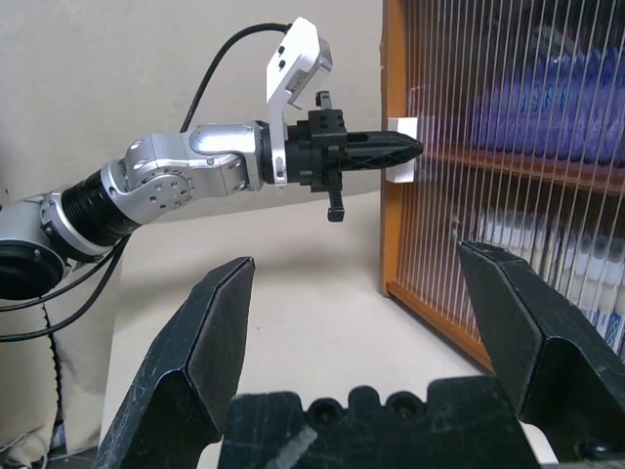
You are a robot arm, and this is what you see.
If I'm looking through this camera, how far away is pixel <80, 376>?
891 mm
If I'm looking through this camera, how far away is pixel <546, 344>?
65 mm
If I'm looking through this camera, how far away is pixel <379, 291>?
450 mm
